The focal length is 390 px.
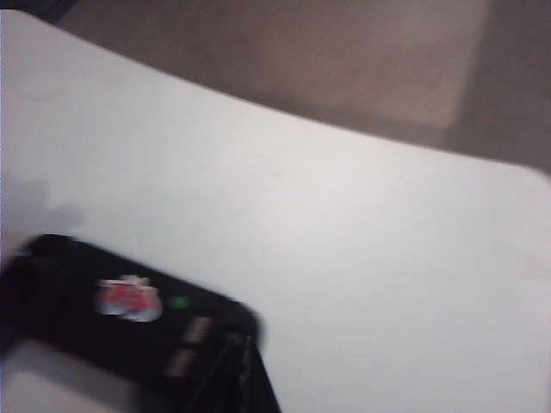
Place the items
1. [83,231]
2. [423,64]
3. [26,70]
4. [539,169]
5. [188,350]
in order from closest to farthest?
[188,350] → [83,231] → [26,70] → [539,169] → [423,64]

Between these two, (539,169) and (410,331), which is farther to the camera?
(539,169)

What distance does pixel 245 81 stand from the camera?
1429 millimetres

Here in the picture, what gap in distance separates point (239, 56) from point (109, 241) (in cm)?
126.8

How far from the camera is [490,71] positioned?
4.781 ft

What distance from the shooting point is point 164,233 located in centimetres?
36.3

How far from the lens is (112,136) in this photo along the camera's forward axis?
40.8cm

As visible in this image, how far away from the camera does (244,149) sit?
1.329ft

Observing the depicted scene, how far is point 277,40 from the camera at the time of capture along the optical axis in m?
1.516

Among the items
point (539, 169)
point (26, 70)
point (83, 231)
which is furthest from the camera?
point (539, 169)

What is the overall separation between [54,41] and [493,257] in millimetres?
530

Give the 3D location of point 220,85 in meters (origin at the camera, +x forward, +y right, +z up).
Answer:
(1.419, -0.216, 0.433)

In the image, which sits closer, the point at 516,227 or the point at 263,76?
the point at 516,227

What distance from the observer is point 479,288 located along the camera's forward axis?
346 millimetres

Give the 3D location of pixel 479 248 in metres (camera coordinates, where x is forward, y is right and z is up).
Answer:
(0.363, 0.184, -0.040)

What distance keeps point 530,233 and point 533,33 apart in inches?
61.85

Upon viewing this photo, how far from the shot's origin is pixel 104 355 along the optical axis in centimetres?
28.6

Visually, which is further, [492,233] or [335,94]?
[335,94]

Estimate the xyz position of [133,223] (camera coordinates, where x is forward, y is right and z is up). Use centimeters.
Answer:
(36.7, -13.7, -1.7)

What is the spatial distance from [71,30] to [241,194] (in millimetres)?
1540

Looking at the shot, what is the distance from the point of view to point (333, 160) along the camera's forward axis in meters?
0.401

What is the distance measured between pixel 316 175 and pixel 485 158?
111.3 cm

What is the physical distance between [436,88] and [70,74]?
129.3 cm
